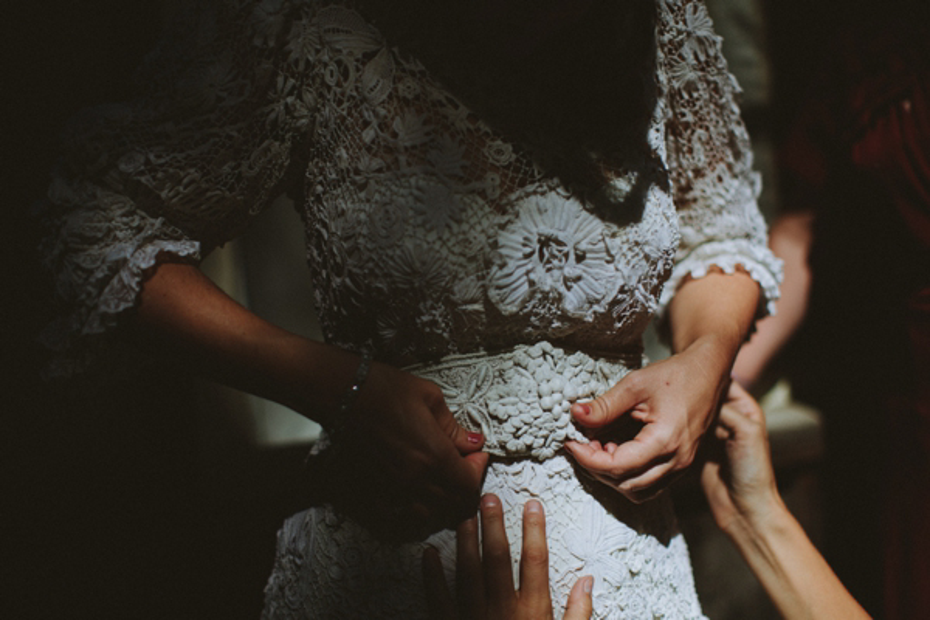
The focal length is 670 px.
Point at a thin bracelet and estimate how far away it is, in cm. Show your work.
Position in the image: (351, 396)
Opposite edges: (330, 437), (369, 354)
Apparent size = sqrt((369 - 330)^2 + (437 - 354)^2) = 92 px
Actual size ≈ 6.6 cm
Distance from the camera = focal length * actual size / apparent size = 670 * 6.6 / 92 = 48.1 cm
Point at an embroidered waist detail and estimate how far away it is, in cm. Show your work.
Position in the image: (524, 392)
Opposite edges: (409, 371), (642, 361)
Apparent size = sqrt((642 - 409)^2 + (371 - 361)^2) = 233 px
Actual size ≈ 18.3 cm
Distance from the camera = focal length * actual size / apparent size = 670 * 18.3 / 233 = 52.6 cm
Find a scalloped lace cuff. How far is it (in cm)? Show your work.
Position in the image: (729, 264)
Opposite edges: (671, 273), (780, 267)
Apparent size = sqrt((780 - 671)^2 + (273 - 267)^2) = 109 px
Actual size ≈ 11.0 cm
Distance from the camera = focal length * actual size / apparent size = 670 * 11.0 / 109 = 67.6 cm
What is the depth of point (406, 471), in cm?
48.0
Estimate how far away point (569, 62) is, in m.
0.534
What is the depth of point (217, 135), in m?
0.489
